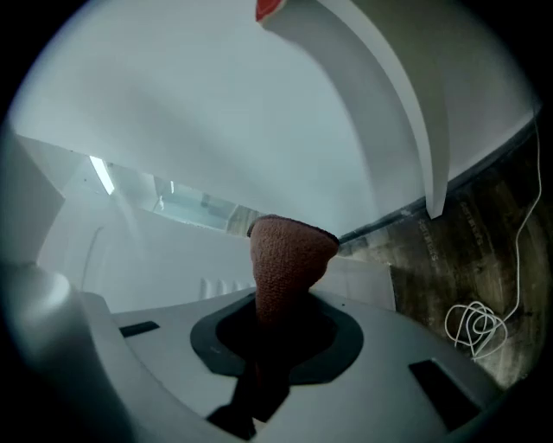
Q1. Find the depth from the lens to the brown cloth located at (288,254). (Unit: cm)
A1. 7.8 cm or so.

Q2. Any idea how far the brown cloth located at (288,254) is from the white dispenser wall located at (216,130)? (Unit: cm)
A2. 22.5 cm or so.

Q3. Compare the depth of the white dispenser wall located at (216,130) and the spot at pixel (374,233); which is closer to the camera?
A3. The white dispenser wall located at (216,130), by the look of it.

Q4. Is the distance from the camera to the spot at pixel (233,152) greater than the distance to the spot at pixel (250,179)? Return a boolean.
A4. false

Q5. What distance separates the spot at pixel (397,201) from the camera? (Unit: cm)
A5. That's 33.1 cm.

